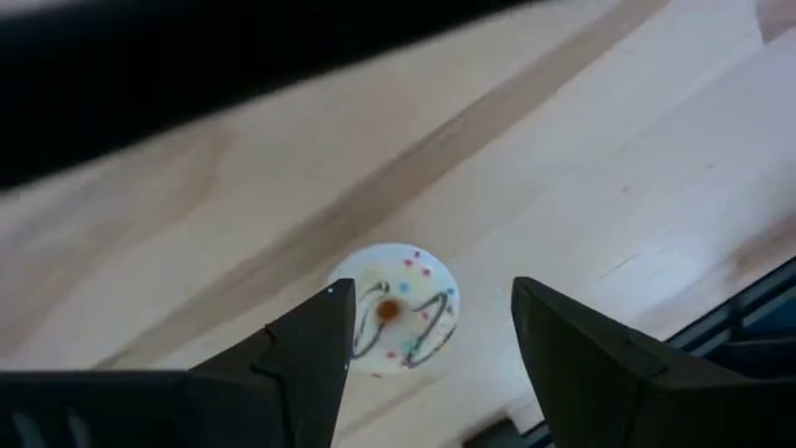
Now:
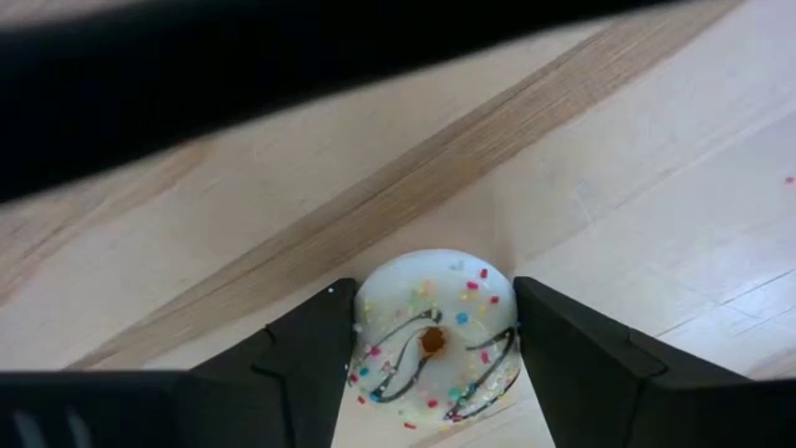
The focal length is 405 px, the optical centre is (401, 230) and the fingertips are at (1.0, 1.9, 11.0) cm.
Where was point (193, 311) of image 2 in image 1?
[200, 312]
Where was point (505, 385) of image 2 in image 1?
[444, 336]
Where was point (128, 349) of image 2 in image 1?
[143, 348]
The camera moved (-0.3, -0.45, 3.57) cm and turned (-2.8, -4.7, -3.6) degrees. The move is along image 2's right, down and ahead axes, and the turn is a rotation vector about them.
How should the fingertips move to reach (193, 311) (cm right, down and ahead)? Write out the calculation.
Same point in image 1: (200, 312)
Lens distortion: small
Without the rotation = (200, 312) rotated by (2.8, 4.7, 3.6) degrees = (237, 278)
Disparity in x = 237 − 193 = 44 px
Pixels from centre = 237 − 401 = -164 px
Depth = (focal length × move right − pixels from centre × move ahead) / disparity = (405 × (-0.3) − (-164) × 3.57) / 44 = (-121.5 − (-585.48)) / 44 = 463.98 / 44 = 10.5 cm
Right of the camera = (x − centre x) × depth / focal length = (193 − 401) × 10.5 / 405 = -5.4 cm
Down from the camera = (y − centre y) × depth / focal length = (311 − 230) × 10.5 / 405 = 2.1 cm
From the fingertips = (right, down, depth) − fingertips = (-5.4, 2.1, 10.5) − (1.0, 1.9, 11.0) = (-6.4, 0.2, -0.5) cm
Between the fingers? no
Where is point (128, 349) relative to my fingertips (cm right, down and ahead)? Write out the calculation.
Same point in image 1: (143, 348)
Lens distortion: small
Without the rotation = (143, 348) rotated by (2.8, 4.7, 3.6) degrees = (184, 307)
Disparity in x = 184 − 128 = 56 px
Pixels from centre = 184 − 401 = -217 px
Depth = (focal length × move right − pixels from centre × move ahead) / disparity = (405 × (-0.3) − (-217) × 3.57) / 56 = (-121.5 − (-774.69)) / 56 = 653.19 / 56 = 11.7 cm
Right of the camera = (x − centre x) × depth / focal length = (128 − 401) × 11.7 / 405 = -7.9 cm
Down from the camera = (y − centre y) × depth / focal length = (349 − 230) × 11.7 / 405 = 3.4 cm
From the fingertips = (right, down, depth) − fingertips = (-7.9, 3.4, 11.7) − (1.0, 1.9, 11.0) = (-8.9, 1.5, 0.7) cm
Between the fingers? no
